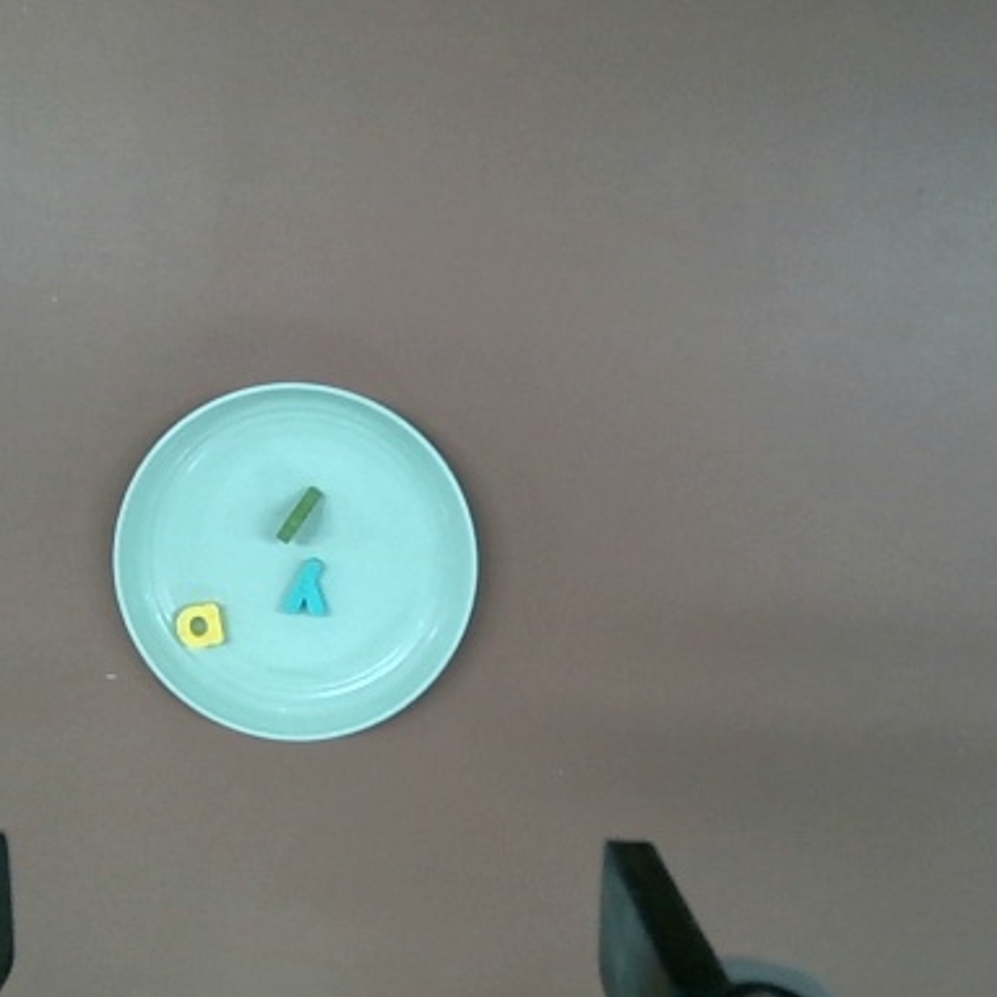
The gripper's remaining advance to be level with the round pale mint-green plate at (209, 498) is 40.4 centimetres.
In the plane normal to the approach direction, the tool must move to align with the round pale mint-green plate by 8.1 centimetres left and 1.2 centimetres up.
